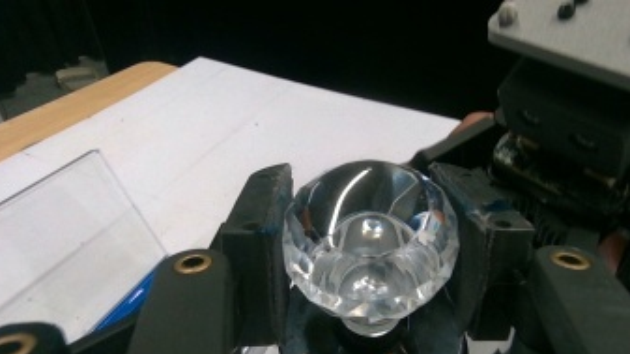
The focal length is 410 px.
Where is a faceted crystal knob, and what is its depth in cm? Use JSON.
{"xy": [371, 235], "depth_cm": 9.1}
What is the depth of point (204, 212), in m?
0.339
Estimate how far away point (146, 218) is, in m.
0.329
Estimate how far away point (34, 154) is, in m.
0.377
